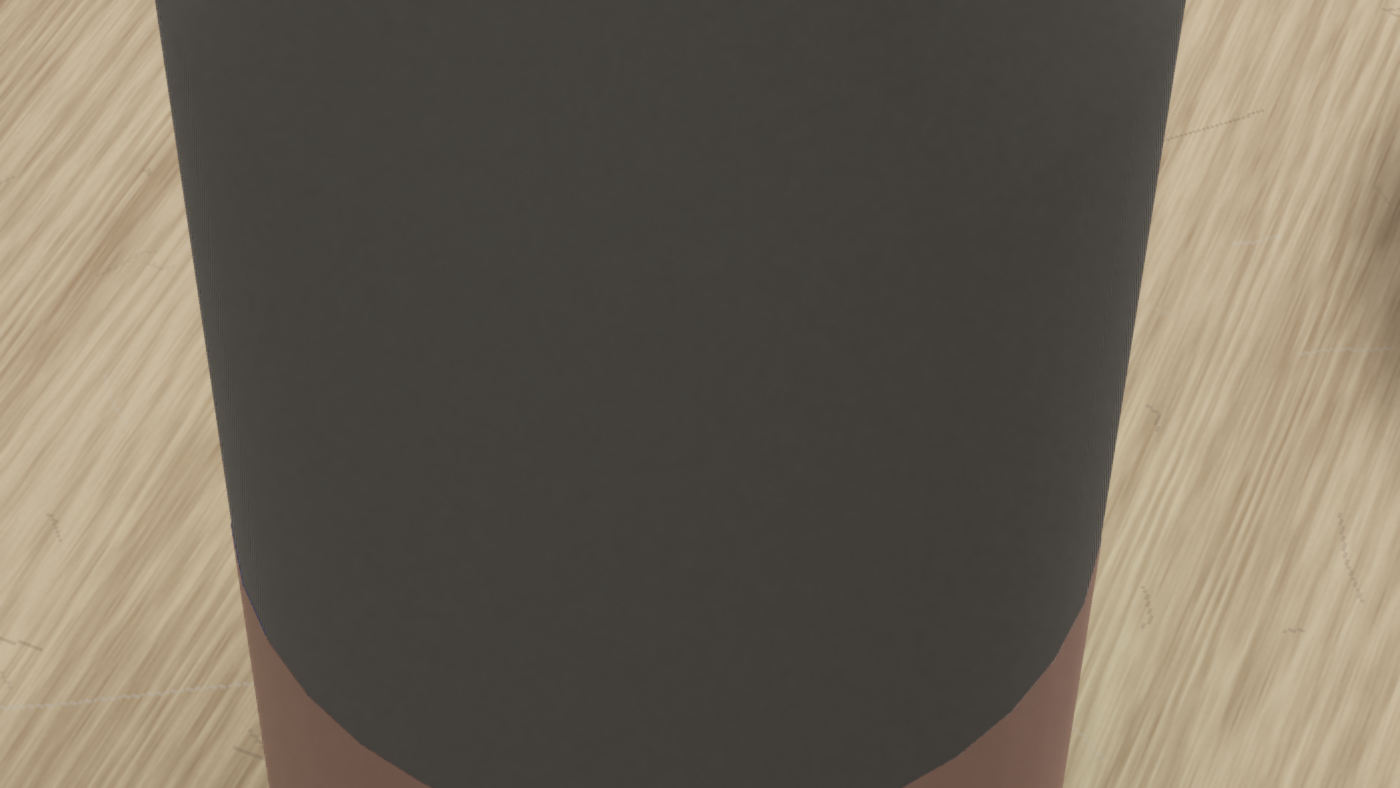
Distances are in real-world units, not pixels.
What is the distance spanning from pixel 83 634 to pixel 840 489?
0.267 m

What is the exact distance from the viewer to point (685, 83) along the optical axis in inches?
10.13

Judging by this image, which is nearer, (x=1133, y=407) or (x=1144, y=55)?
(x=1144, y=55)

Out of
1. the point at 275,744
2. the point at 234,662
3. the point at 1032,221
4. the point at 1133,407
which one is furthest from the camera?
the point at 1133,407

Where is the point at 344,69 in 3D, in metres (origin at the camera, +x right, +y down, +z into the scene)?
(-0.027, -0.025, 0.265)

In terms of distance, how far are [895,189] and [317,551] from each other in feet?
0.241

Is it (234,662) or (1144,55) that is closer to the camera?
(1144,55)

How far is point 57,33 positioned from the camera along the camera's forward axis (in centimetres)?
61.6

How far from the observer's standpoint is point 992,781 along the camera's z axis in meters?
0.338

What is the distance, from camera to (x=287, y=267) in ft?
0.922

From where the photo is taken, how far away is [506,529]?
290 millimetres

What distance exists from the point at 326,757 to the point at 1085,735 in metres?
0.205

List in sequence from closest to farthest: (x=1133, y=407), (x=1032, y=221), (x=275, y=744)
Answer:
(x=1032, y=221) < (x=275, y=744) < (x=1133, y=407)

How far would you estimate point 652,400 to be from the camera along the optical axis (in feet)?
0.898

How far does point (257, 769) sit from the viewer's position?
0.513 metres

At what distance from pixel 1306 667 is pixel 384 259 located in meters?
0.287

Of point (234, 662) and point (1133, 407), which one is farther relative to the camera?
point (1133, 407)

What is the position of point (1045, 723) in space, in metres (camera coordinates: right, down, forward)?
(0.034, 0.033, 0.343)

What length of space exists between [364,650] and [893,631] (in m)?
0.049

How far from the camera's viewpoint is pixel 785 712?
0.308m

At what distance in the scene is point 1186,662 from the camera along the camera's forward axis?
52.8 centimetres

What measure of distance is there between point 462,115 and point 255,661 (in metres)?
0.103

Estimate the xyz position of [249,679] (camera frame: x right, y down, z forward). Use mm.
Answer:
(-68, 43, 524)
